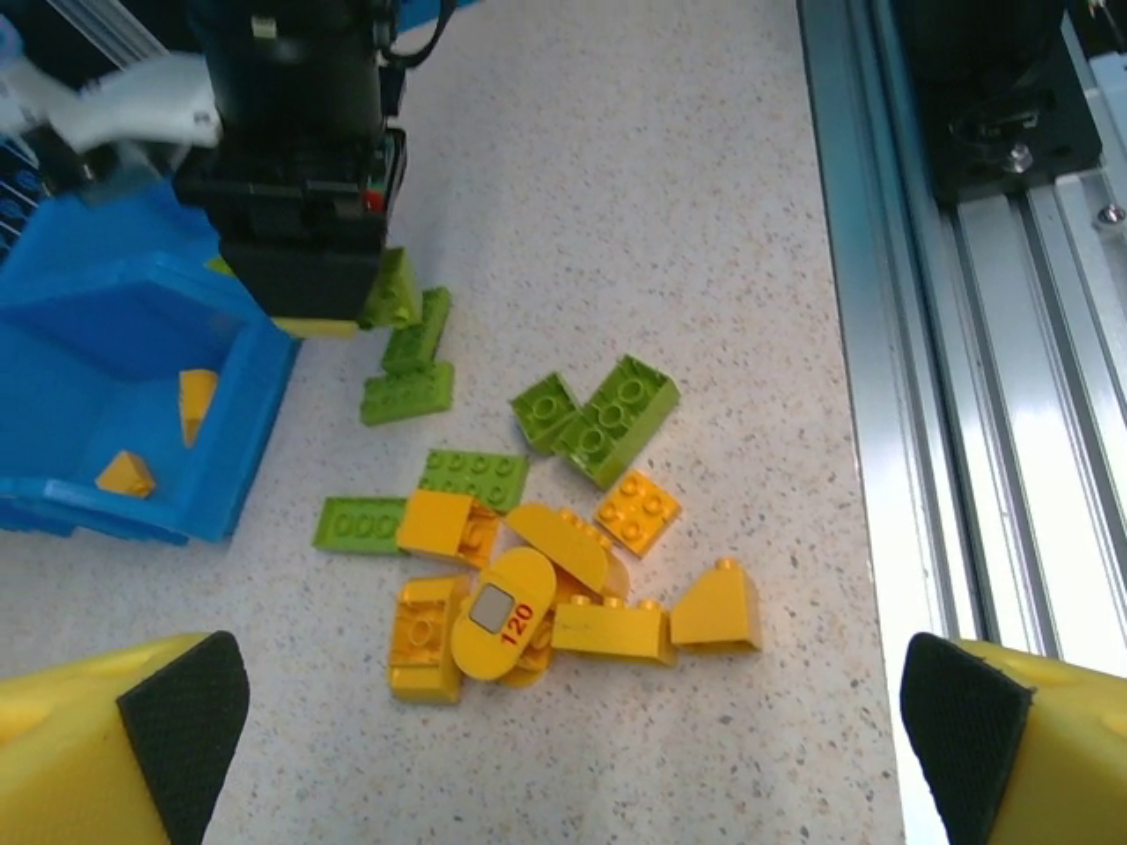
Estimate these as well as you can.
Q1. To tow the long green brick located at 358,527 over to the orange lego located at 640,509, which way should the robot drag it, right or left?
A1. Right

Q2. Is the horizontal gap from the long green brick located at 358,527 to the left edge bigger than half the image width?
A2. No

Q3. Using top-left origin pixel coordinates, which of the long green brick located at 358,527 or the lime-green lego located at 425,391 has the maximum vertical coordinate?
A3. The long green brick

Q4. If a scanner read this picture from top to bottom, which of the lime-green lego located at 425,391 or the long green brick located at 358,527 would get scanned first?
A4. The lime-green lego

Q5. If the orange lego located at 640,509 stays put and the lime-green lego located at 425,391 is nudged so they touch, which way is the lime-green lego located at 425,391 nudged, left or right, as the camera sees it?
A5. Right

